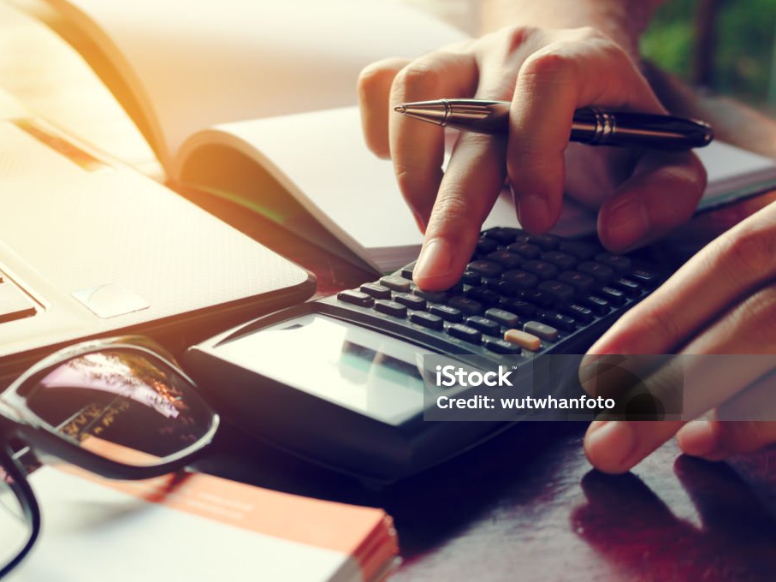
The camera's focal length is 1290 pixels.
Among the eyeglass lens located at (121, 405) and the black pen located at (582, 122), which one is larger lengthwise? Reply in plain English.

The black pen.

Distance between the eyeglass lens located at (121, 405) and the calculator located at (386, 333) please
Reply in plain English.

I'd say 3.2 inches.

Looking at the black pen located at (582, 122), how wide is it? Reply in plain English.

I'd estimate 0.4 inches.

